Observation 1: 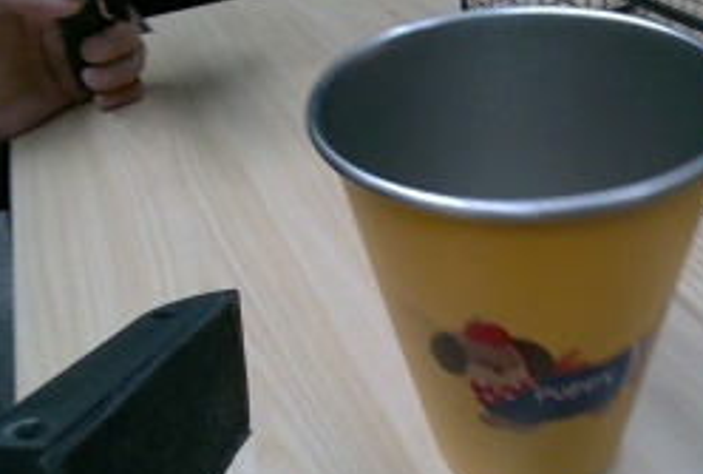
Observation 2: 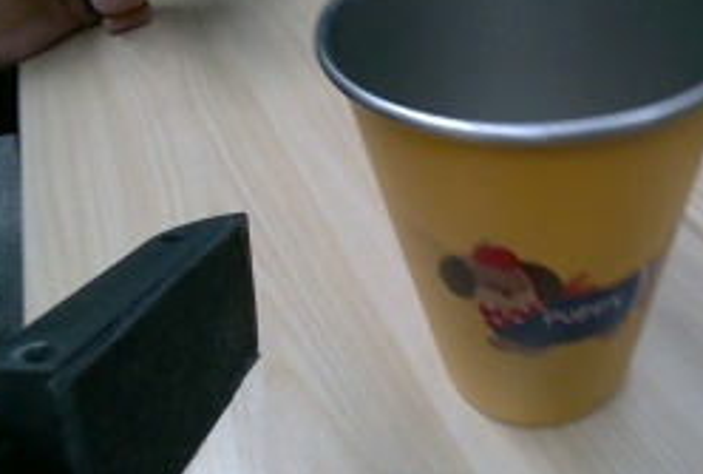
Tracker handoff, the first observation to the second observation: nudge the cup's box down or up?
Up.
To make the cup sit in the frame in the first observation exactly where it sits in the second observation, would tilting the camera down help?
Yes.
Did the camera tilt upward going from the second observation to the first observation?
Yes.
